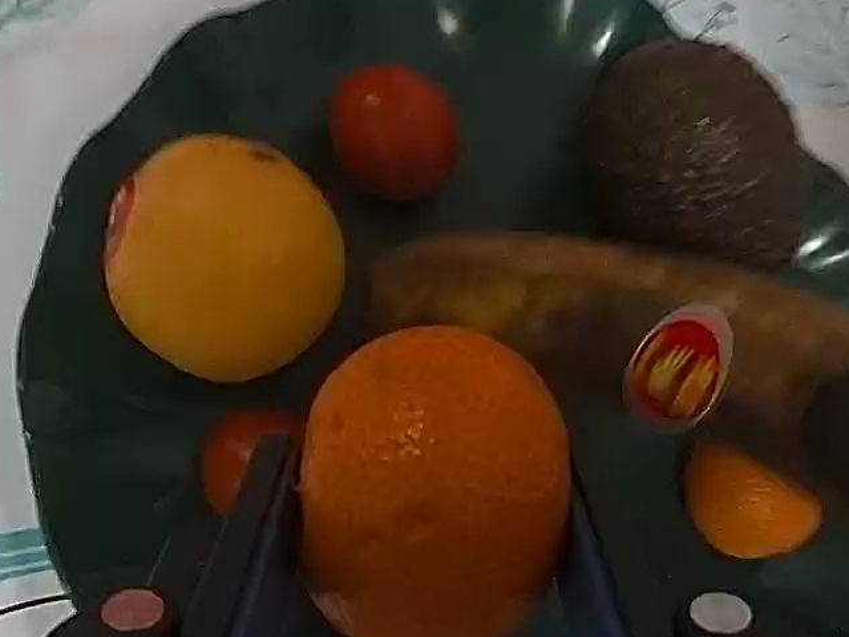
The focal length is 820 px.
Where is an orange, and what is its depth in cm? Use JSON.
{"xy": [435, 487], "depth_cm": 9.5}
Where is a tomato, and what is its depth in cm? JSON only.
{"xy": [395, 130], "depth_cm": 20.3}
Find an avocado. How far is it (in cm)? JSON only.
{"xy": [698, 148], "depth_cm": 19.2}
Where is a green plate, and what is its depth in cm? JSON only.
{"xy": [417, 15], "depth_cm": 22.9}
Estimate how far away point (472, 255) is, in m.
0.168
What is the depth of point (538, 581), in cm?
10.1
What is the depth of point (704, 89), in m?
0.194
